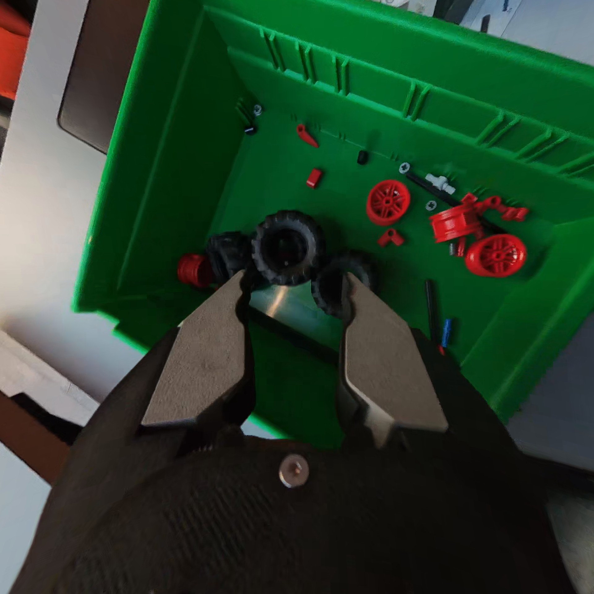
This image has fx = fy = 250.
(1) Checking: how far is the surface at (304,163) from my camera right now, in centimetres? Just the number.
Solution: 22
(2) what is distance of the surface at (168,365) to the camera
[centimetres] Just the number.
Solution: 8
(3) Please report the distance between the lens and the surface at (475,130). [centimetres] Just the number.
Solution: 14
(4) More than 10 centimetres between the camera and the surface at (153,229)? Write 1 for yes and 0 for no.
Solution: 1
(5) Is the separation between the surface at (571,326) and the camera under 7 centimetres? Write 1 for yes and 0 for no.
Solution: 0
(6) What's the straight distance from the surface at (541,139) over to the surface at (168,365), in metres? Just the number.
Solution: 0.20
